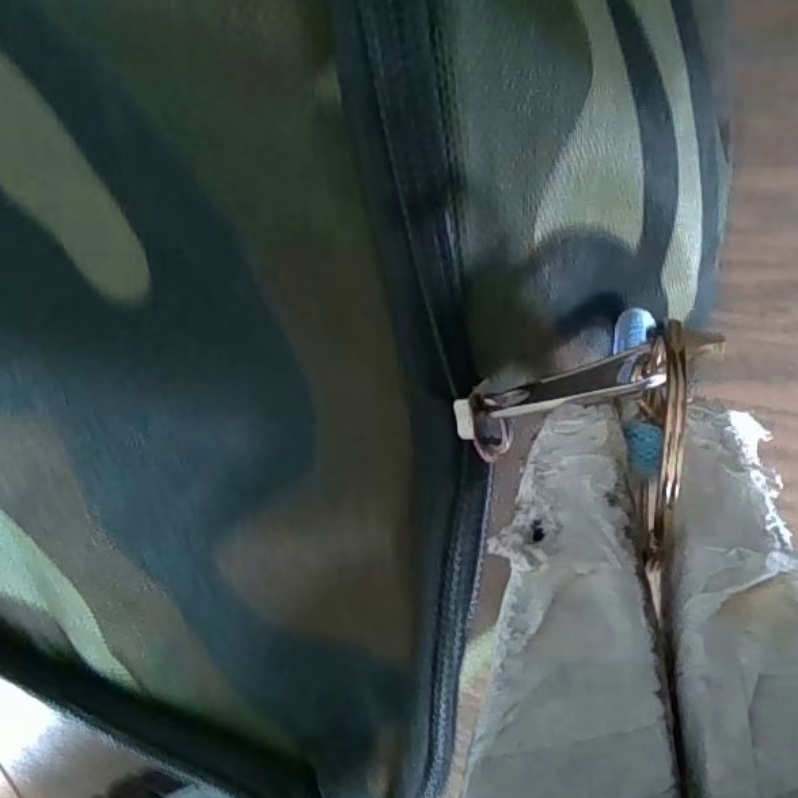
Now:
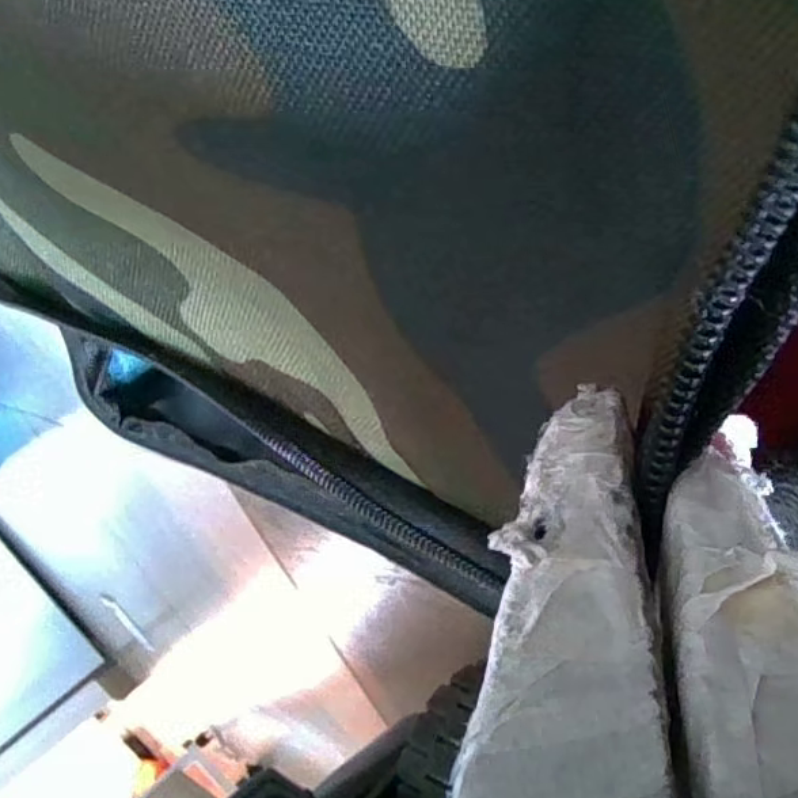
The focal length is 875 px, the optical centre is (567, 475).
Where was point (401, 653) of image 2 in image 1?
[69, 764]
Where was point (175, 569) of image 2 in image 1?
out of view
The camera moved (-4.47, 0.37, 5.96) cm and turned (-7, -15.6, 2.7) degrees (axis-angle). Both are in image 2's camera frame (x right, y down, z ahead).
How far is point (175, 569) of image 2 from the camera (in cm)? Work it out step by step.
Match in image 1: out of view, so can't triangulate
Estimated depth ~ 113.9 cm
